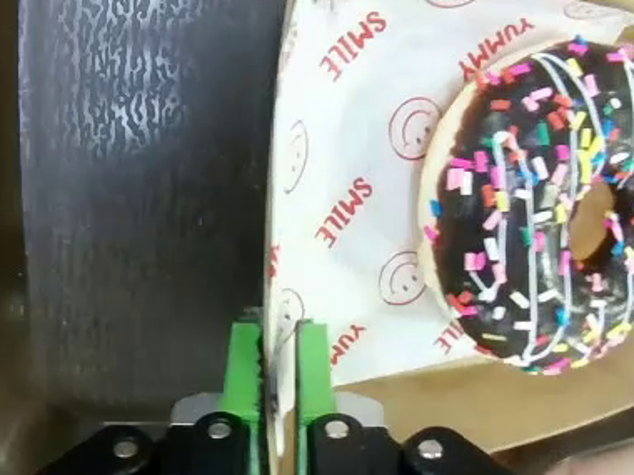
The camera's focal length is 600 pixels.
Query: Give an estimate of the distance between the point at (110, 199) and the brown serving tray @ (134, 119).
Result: About 5.1 cm.
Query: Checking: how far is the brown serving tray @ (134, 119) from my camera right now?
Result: About 34.0 cm.
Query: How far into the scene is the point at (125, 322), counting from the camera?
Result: About 37.9 cm.
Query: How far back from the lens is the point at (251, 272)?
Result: About 38.8 cm.
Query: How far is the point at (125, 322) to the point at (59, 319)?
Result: About 4.5 cm.
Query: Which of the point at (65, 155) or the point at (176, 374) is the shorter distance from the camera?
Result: The point at (65, 155).
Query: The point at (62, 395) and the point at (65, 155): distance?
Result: About 17.0 cm.
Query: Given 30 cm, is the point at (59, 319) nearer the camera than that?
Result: No.
